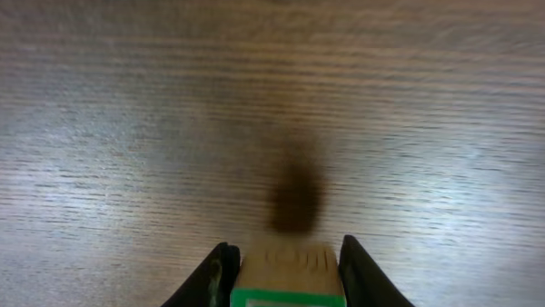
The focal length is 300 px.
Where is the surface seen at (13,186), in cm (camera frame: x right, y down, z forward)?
(-10.1, 1.3, 11.6)

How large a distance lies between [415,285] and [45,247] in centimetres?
16.2

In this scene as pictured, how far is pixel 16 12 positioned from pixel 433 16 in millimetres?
116

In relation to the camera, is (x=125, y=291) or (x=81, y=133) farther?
(x=125, y=291)

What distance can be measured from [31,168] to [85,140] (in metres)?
0.028

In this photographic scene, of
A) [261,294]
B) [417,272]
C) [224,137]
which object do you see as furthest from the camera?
[417,272]

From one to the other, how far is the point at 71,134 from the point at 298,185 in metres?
0.081

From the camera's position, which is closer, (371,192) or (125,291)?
(371,192)

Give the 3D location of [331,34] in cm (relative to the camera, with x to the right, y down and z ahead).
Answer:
(1.6, -3.3, 8.1)

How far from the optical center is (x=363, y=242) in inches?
4.54

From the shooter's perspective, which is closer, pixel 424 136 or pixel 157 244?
pixel 424 136

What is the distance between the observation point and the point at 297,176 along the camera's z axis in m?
0.103

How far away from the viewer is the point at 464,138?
9.2 centimetres

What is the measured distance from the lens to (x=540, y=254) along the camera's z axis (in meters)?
0.111

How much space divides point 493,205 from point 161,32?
0.124 m

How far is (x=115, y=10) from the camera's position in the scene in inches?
3.25

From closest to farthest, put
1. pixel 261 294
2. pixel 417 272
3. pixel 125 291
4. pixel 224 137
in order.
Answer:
pixel 261 294, pixel 224 137, pixel 417 272, pixel 125 291

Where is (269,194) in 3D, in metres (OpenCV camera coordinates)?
(-0.001, 0.015, 0.108)

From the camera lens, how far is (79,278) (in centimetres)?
14.0

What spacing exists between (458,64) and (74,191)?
139mm

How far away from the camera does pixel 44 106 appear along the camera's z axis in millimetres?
98

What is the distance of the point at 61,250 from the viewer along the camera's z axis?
13.1cm

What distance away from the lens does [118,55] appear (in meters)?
0.088
